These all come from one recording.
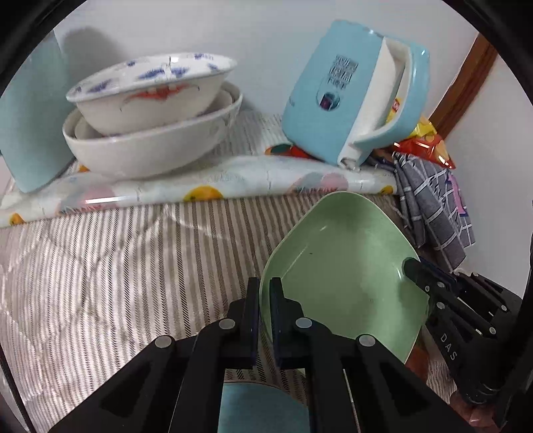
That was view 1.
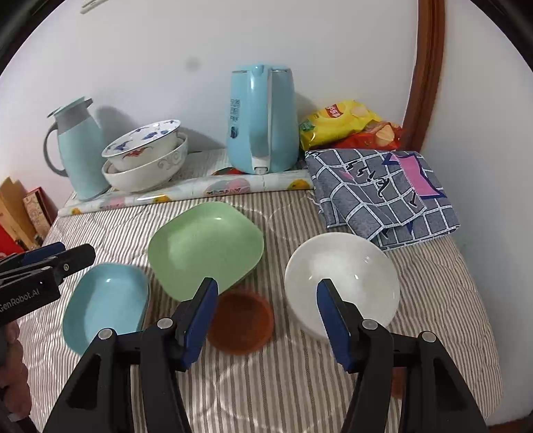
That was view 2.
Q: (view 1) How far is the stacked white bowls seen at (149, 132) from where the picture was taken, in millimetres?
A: 111 mm
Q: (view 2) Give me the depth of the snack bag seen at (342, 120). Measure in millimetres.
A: 388 mm
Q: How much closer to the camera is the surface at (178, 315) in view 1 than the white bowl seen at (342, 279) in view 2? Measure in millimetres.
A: 92 mm
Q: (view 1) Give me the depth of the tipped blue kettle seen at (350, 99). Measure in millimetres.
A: 181 mm
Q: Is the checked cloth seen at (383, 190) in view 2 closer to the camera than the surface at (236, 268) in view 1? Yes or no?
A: No
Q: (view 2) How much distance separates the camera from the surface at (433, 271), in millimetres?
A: 250 mm
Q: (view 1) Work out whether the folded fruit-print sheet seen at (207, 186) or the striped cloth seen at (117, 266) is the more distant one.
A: The folded fruit-print sheet
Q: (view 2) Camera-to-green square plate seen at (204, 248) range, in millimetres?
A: 292 mm
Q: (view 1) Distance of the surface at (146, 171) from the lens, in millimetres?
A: 148 mm
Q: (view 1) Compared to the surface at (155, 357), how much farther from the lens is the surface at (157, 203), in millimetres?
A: 115 mm
